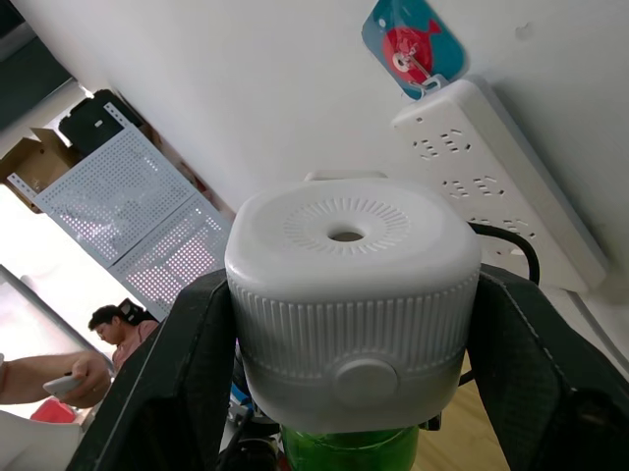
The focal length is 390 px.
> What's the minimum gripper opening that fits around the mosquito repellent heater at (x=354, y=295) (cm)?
4.9 cm
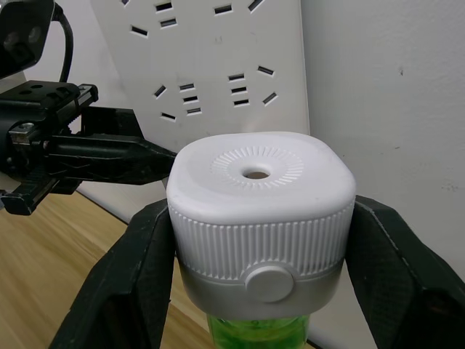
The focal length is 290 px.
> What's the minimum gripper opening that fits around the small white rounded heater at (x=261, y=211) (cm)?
4.9 cm
